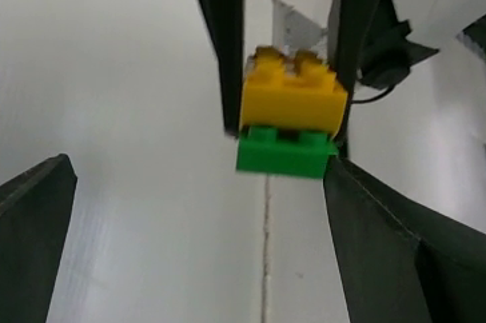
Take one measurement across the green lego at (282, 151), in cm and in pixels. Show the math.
Real size ≈ 2.9 cm
Edge pixels: (238, 147), (329, 156)
Apparent size = √((329 - 238)² + (156 - 147)²) = 91 px
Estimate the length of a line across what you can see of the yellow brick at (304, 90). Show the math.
Real size ≈ 3.2 cm
Edge pixels: (244, 85), (346, 94)
Apparent size = √((346 - 244)² + (94 - 85)²) = 102 px
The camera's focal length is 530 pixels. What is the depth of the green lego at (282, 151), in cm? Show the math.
Depth = focal length · real size / apparent size = 530 · 2.9 / 91 = 16.9 cm
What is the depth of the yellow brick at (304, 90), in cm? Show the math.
Depth = focal length · real size / apparent size = 530 · 3.2 / 102 = 16.6 cm
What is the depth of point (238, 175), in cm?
50.0
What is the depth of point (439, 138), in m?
0.799
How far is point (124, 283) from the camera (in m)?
0.386
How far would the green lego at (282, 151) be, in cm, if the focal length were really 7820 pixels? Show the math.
Depth = focal length · real size / apparent size = 7820 · 2.9 / 91 = 249.2 cm
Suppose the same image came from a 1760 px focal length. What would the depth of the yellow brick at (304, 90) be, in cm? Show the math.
Depth = focal length · real size / apparent size = 1760 · 3.2 / 102 = 55.2 cm
